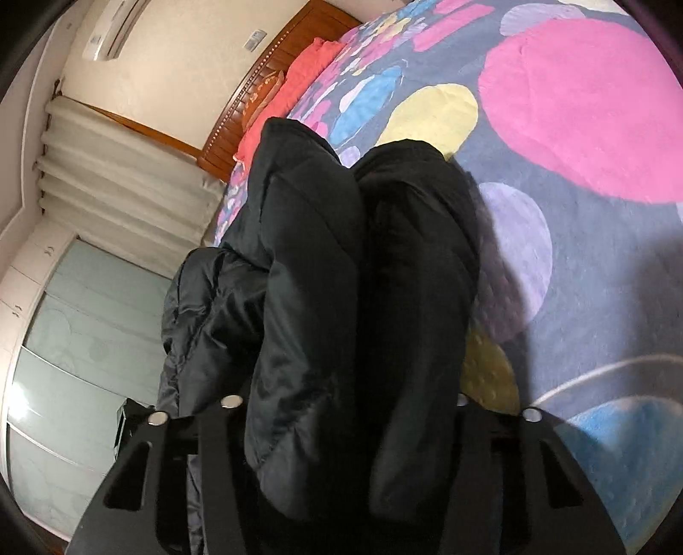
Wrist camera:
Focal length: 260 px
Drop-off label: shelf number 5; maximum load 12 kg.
- Say the depth of the spot at (190, 248). Use feet.
- 7.0ft.
- Depth comparison between the wooden headboard at (243, 90) and the spot at (547, 304): which is farther?
- The wooden headboard at (243, 90).
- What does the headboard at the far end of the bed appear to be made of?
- The headboard appears to be made of wood.
- How far off is the spot at (421, 219) from whoever took this picture? Use feet.
- 0.3ft.
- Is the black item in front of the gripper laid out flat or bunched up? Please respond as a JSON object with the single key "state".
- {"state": "bunched up"}
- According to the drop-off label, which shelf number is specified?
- Shelf number 5.
- Who's closer to the camera, the spot at (199, 190) or the spot at (259, 136)?
- The spot at (259, 136).
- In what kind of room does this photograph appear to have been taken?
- A bedroom.
